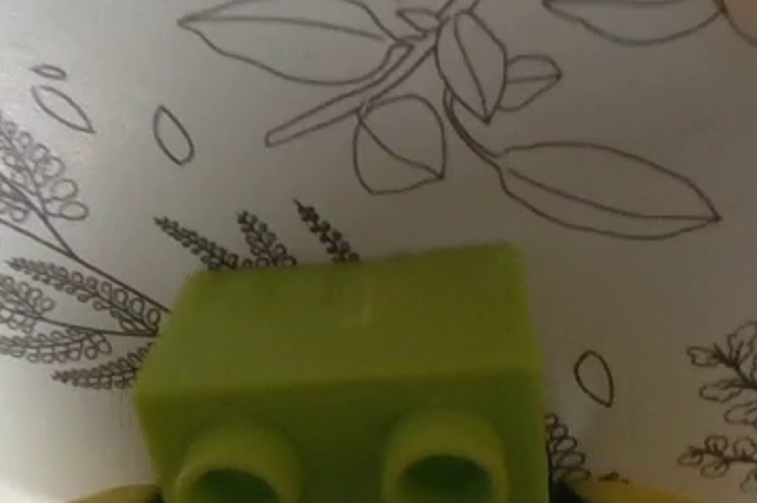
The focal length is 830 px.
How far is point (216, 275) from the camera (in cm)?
8.0
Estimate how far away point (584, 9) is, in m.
0.068
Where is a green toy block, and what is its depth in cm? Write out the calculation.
Position in the image: (343, 417)
Endpoints: (169, 501), (547, 478)
Apparent span = √((547 - 169)² + (501 - 478)²) = 379 px
True span ≈ 3.1 cm
Distance = focal length × true span / apparent span = 830 × 3.1 / 379 = 6.8 cm
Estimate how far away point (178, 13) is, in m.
0.070
